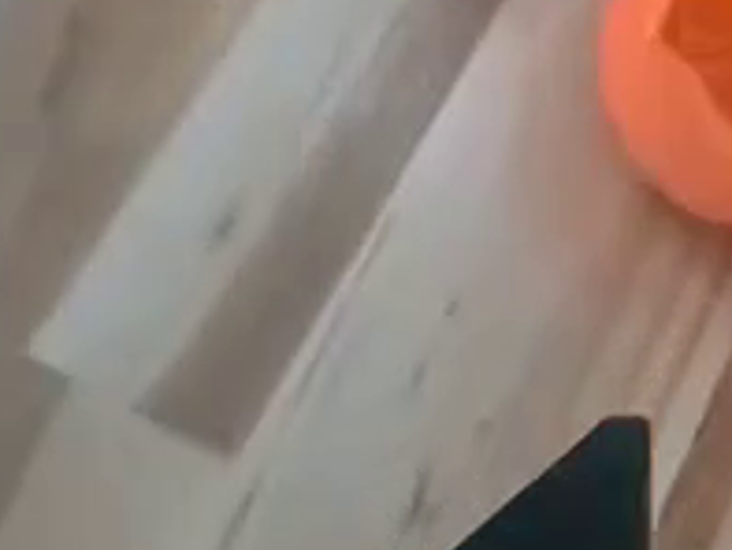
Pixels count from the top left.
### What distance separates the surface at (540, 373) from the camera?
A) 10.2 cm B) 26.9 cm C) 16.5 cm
B) 26.9 cm

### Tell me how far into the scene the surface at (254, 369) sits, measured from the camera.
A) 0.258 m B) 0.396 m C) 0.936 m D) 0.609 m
A) 0.258 m

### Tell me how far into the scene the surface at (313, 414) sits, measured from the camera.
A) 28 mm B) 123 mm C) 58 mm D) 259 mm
D) 259 mm

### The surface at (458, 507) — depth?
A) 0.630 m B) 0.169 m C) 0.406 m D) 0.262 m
D) 0.262 m

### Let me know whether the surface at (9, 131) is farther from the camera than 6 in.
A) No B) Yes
B) Yes

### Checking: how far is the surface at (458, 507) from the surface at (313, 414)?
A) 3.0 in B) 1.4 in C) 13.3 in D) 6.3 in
B) 1.4 in

